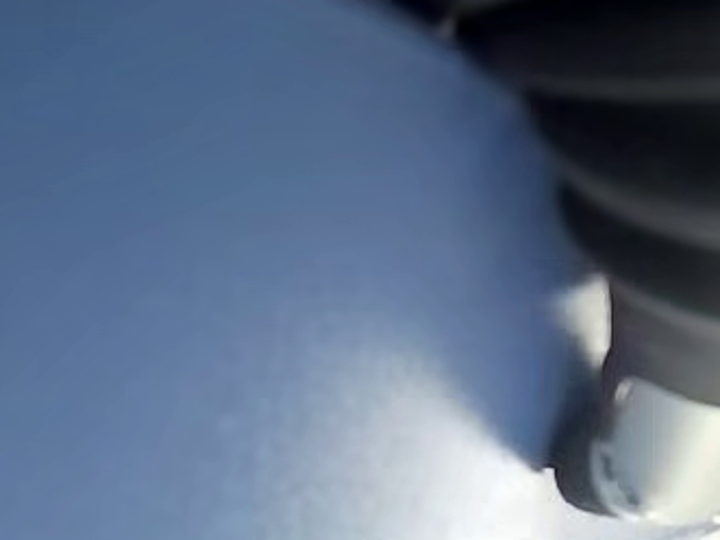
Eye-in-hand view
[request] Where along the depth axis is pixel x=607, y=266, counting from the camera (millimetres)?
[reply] Maybe 81 millimetres.
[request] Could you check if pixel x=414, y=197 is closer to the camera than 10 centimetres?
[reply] yes
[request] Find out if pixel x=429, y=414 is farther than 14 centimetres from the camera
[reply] no
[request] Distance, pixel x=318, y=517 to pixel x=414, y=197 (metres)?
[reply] About 0.038 metres.
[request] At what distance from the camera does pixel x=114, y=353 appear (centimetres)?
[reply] The depth is 6.4 centimetres.
